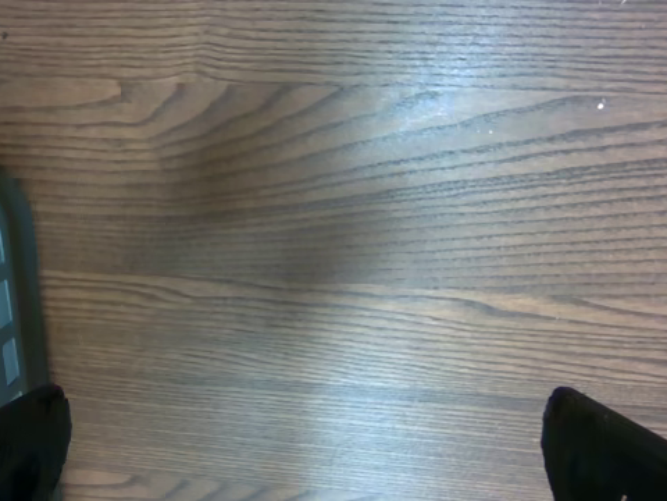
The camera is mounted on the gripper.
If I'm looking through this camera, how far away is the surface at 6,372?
24.1 centimeters
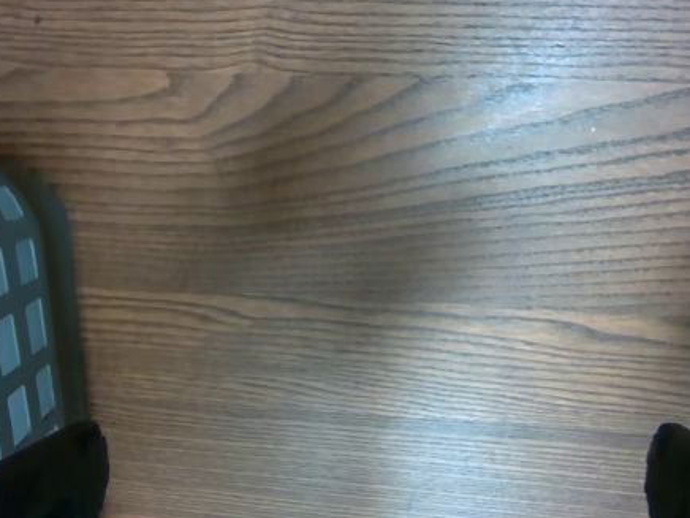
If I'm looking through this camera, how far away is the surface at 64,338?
29.5 centimeters
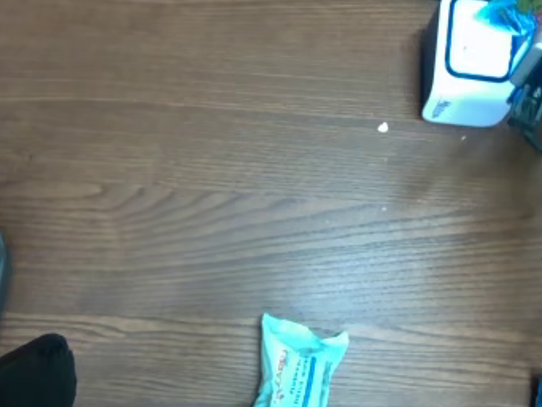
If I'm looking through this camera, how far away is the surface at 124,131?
53.3 centimeters
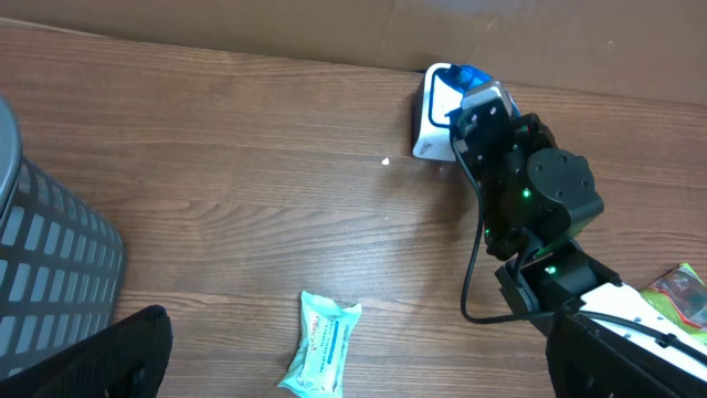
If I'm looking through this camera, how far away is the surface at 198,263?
47.1 centimeters
